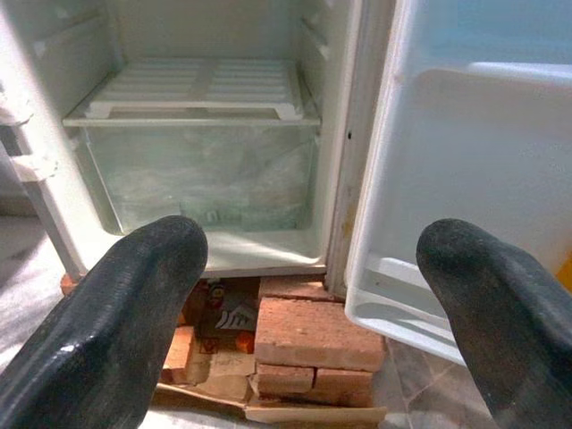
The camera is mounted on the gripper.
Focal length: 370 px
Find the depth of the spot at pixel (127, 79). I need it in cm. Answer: approximately 61.7 centimeters
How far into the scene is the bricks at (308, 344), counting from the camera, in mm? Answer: approximately 584 millimeters
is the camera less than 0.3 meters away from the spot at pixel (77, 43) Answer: no
